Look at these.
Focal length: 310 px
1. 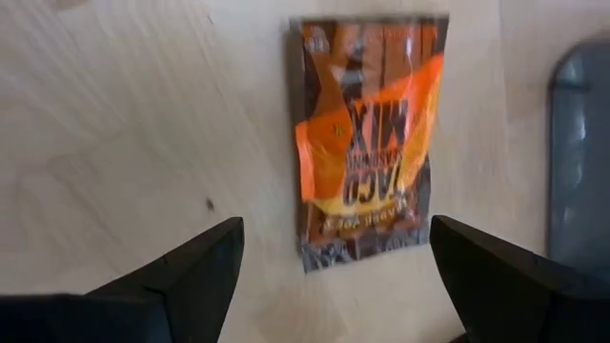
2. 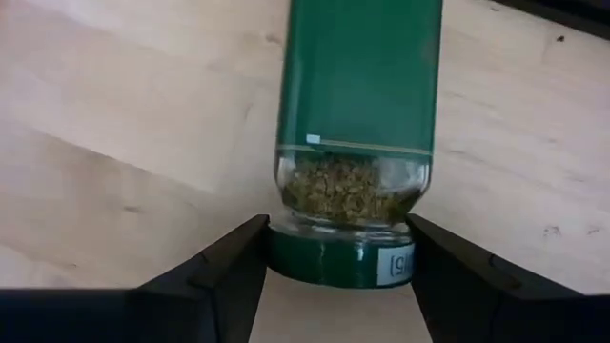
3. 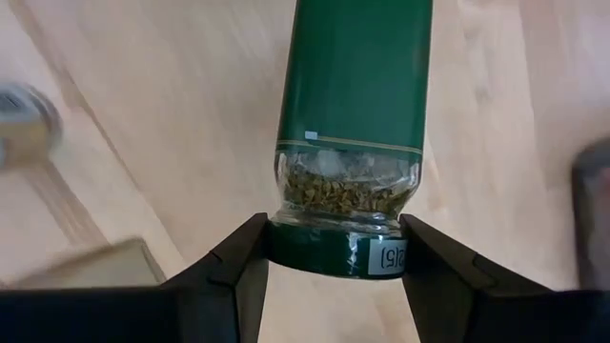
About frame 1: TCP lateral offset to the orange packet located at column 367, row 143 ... right by 1.9 cm
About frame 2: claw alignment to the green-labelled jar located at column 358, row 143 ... right by 0.4 cm; up by 3.3 cm
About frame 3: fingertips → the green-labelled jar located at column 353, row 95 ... 4.6 cm
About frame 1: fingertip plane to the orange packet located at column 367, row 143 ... 4.8 cm
